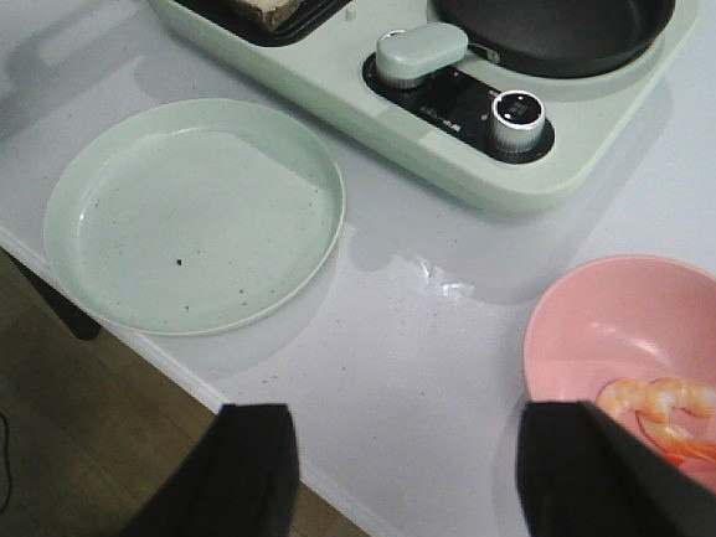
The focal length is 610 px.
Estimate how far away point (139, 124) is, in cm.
42.5
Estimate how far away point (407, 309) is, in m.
0.38
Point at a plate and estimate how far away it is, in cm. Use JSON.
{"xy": [196, 216], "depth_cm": 40.4}
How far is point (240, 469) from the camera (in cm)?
9.0
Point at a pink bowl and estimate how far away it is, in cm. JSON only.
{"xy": [647, 319], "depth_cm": 35.0}
